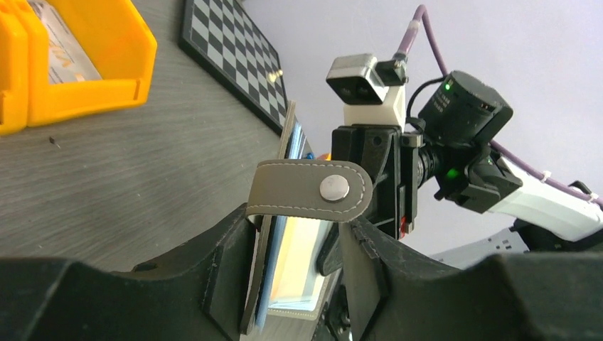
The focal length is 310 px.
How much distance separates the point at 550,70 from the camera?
67.5cm

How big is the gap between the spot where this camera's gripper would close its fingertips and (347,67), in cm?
14.8

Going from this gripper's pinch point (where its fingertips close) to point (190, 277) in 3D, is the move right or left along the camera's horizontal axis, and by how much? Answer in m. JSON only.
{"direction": "left", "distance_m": 0.020}

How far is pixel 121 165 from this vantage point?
0.301 meters

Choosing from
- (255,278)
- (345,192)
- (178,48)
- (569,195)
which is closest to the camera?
(345,192)

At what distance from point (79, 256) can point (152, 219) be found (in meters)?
0.078

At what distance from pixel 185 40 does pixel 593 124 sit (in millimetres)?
854

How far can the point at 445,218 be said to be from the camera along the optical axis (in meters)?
0.815

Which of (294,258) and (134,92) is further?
(134,92)

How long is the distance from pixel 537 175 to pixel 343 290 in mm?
402

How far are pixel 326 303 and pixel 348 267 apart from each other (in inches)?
19.30

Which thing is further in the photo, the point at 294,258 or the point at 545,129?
the point at 545,129

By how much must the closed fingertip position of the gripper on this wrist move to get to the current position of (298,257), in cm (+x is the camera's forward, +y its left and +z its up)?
(5.4, -0.1, -3.9)

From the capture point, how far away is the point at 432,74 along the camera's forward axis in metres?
0.742

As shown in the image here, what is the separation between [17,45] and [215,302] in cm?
21.3

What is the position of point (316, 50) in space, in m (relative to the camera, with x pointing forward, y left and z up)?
(0.816, -0.041, 0.323)

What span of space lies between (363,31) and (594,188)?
65.4 centimetres

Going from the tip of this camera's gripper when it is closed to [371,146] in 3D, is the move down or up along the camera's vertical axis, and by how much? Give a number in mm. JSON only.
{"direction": "up", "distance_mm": 38}

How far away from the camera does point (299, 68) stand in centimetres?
84.0

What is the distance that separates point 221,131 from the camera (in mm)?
484

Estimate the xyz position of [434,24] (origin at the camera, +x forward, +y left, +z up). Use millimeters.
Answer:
(722, -314, 348)

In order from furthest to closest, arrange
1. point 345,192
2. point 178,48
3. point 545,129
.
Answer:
point 545,129 → point 178,48 → point 345,192

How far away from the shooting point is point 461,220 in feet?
2.639

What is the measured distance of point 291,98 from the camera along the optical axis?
0.862 meters

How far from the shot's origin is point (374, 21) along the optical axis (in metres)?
0.761

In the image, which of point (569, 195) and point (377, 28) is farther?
point (377, 28)

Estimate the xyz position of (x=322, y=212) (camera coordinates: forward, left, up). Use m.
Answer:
(0.101, -0.007, -0.014)
